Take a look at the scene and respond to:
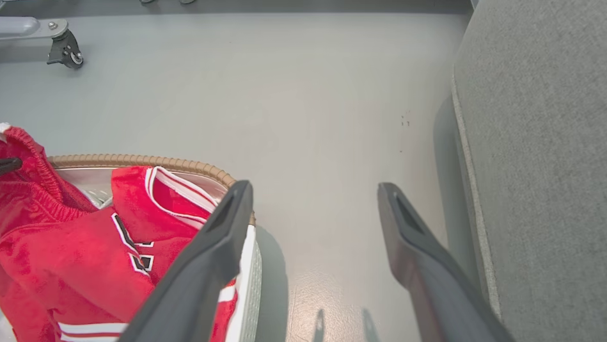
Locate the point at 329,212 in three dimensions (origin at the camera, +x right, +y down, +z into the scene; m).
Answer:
(0.033, 0.055, 0.414)

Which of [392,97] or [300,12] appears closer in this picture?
[392,97]

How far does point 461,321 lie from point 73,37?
0.732 meters

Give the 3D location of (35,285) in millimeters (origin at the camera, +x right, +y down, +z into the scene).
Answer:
(-208, 89, 239)

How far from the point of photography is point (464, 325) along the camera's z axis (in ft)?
0.202

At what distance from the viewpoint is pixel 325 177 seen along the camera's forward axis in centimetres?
44.0

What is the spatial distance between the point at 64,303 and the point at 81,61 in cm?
51.9

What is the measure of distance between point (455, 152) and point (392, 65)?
18.7cm

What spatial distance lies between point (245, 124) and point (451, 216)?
322mm

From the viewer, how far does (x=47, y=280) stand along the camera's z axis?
23.9 cm

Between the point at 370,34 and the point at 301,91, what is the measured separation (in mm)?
181

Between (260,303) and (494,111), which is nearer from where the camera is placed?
(494,111)

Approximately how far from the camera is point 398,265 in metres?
0.089

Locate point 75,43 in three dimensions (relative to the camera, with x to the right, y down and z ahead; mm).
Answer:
(-425, -238, 569)

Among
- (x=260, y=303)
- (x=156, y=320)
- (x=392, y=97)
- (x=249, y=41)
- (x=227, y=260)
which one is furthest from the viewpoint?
(x=249, y=41)

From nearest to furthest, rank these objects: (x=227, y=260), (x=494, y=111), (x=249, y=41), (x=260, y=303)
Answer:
1. (x=227, y=260)
2. (x=494, y=111)
3. (x=260, y=303)
4. (x=249, y=41)

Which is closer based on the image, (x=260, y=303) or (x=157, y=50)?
(x=260, y=303)

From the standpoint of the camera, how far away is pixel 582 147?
162mm

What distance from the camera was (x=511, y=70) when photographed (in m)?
0.231

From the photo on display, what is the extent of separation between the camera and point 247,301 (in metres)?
0.220

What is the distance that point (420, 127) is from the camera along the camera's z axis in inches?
18.38

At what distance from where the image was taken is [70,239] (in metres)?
0.248

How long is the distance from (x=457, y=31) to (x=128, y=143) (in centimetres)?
59.6
